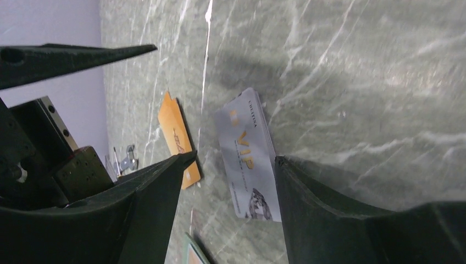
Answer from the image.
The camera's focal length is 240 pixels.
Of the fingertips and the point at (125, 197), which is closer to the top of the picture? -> the fingertips
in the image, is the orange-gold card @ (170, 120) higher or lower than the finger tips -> higher
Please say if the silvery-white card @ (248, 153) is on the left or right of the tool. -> right
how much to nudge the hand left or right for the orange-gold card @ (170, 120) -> 73 millimeters left
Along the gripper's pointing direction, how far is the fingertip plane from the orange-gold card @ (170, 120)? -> 107 millimeters
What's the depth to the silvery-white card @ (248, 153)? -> 169 millimeters
